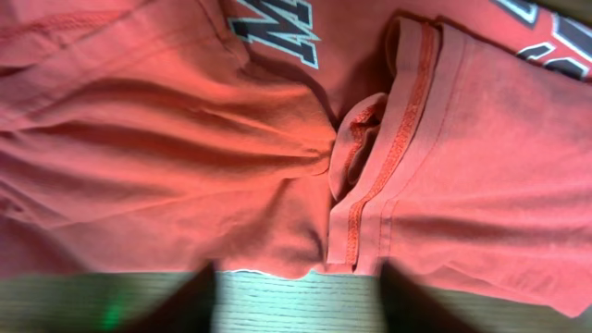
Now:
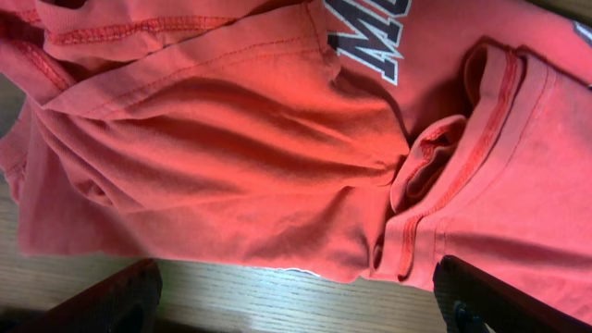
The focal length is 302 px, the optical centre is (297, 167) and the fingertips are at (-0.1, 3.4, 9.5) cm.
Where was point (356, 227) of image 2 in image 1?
[302, 220]
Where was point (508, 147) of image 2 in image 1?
[435, 121]
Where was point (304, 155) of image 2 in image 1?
[233, 149]
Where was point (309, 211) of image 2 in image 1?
[251, 208]
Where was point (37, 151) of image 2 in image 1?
out of view
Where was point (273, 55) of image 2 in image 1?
[175, 47]
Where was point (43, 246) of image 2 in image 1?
out of view
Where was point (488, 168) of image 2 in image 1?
[419, 144]
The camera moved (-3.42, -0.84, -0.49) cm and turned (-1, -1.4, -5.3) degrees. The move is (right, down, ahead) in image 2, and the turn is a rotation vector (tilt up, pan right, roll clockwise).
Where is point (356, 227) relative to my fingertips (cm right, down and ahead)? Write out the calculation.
In image 1: (302, 220)
Lens distortion: small
Without the rotation = (302, 220) rotated by (1, 1.4, 5.3) degrees = (305, 215)
Parallax in x = 305 − 356 = -51 px
Pixels from centre = 305 − 297 = 8 px
Depth = (focal length × move right − pixels from centre × move ahead) ÷ parallax = (302 × (-3.42) − 8 × (-0.49)) ÷ (-51) = (-1032.84 − (-3.92)) ÷ (-51) = -1028.92 ÷ (-51) = 20.2 cm
Right of the camera = (x − centre x) × depth ÷ focal length = (356 − 297) × 20.2 ÷ 302 = 3.9 cm
Down from the camera = (y − centre y) × depth ÷ focal length = (227 − 167) × 20.2 ÷ 302 = 4.0 cm
Offset = (right, down, depth) − fingertips = (3.9, 4.0, 20.2) − (-0.1, 3.4, 9.5) = (4.0, 0.6, 10.7) cm
Between the fingers? no
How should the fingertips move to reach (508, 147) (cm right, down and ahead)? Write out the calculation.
In image 1: (435, 121)
Lens distortion: small
Without the rotation = (435, 121) rotated by (1, 1.4, 5.3) degrees = (448, 129)
Parallax in x = 448 − 508 = -60 px
Pixels from centre = 448 − 297 = 151 px
Depth = (focal length × move right − pixels from centre × move ahead) ÷ parallax = (302 × (-3.42) − 151 × (-0.49)) ÷ (-60) = (-1032.84 − (-73.99)) ÷ (-60) = -958.85 ÷ (-60) = 16.0 cm
Right of the camera = (x − centre x) × depth ÷ focal length = (508 − 297) × 16.0 ÷ 302 = 11.2 cm
Down from the camera = (y − centre y) × depth ÷ focal length = (147 − 167) × 16.0 ÷ 302 = -1.1 cm
Offset = (right, down, depth) − fingertips = (11.2, -1.1, 16.0) − (-0.1, 3.4, 9.5) = (11.3, -4.5, 6.5) cm
Between the fingers? no
